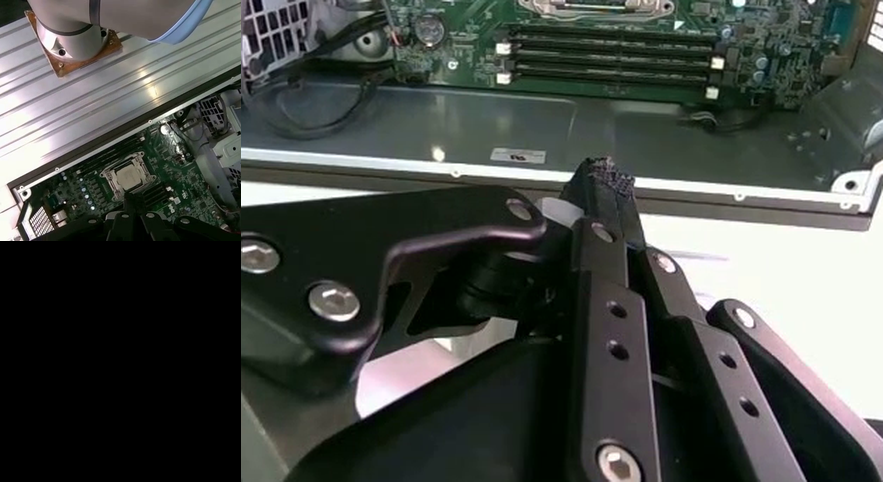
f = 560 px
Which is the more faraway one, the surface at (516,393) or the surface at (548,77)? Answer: Looks like the surface at (548,77).
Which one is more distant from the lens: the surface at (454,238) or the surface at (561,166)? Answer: I think the surface at (561,166).
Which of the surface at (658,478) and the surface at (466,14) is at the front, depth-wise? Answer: The surface at (658,478) is nearer.
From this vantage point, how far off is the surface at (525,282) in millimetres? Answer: It's roughly 114 mm from the lens.
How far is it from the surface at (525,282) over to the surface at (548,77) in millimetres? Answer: Approximately 306 mm.
